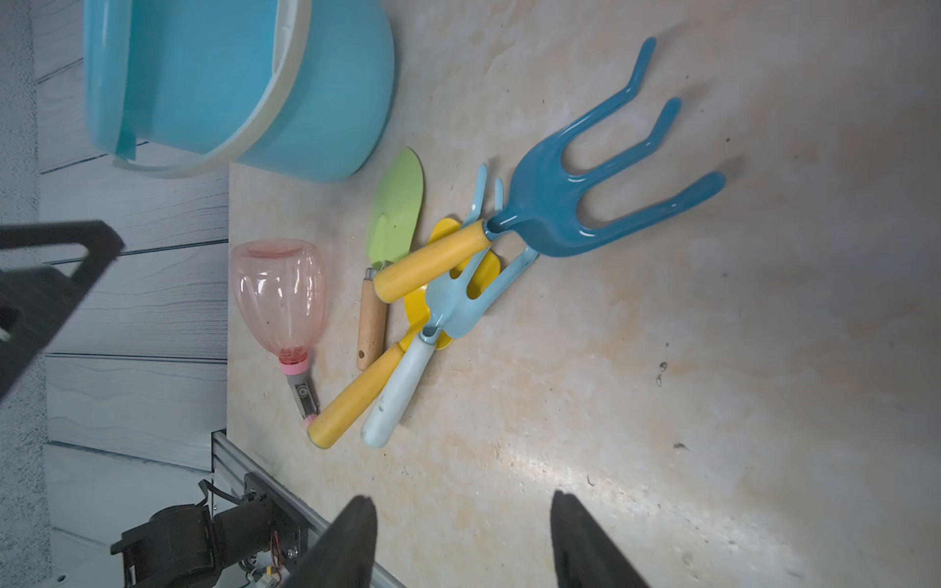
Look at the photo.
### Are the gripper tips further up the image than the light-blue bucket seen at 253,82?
No.

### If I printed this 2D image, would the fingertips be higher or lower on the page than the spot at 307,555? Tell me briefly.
In the 2D image, the fingertips appear higher than the spot at 307,555.

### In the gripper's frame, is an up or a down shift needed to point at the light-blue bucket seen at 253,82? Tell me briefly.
Go up.

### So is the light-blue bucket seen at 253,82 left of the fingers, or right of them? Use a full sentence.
Relative to my fingers, the light-blue bucket seen at 253,82 is on my left.

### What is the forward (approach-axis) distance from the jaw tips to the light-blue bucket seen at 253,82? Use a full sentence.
Counting only the direction the gripper points, the light-blue bucket seen at 253,82 is ahead of the jaw tips by 184 millimeters.

